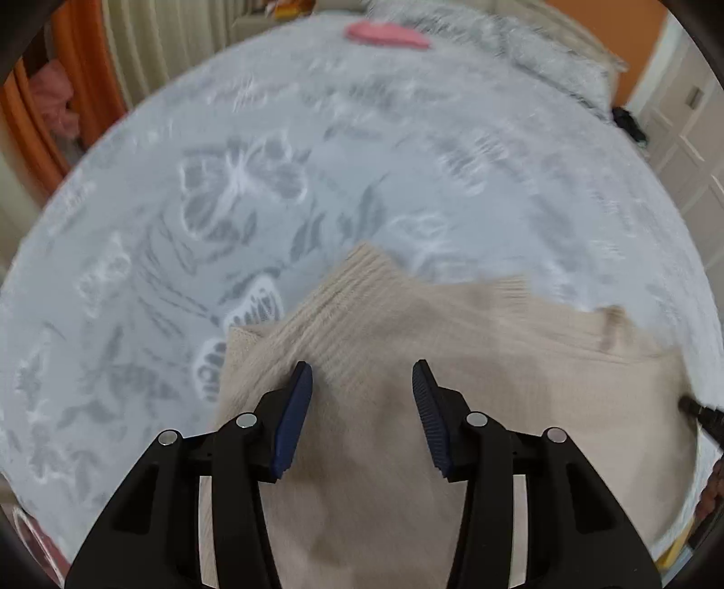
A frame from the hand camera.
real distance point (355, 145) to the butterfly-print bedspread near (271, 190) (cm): 10.2
